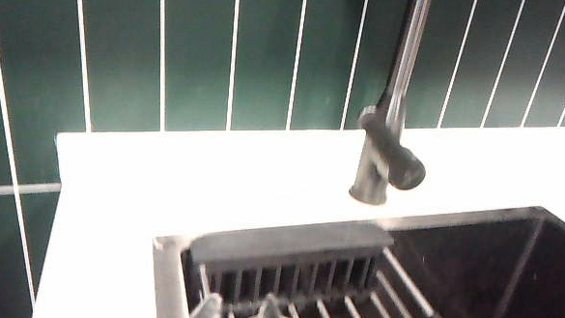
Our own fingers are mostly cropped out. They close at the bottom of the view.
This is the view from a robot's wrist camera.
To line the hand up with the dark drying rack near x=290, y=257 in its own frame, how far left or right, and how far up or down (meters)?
right by 0.012 meters, down by 0.232 meters
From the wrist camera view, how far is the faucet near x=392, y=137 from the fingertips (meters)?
0.370 meters
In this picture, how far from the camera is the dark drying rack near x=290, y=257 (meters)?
0.431 meters
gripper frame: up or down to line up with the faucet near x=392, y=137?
down
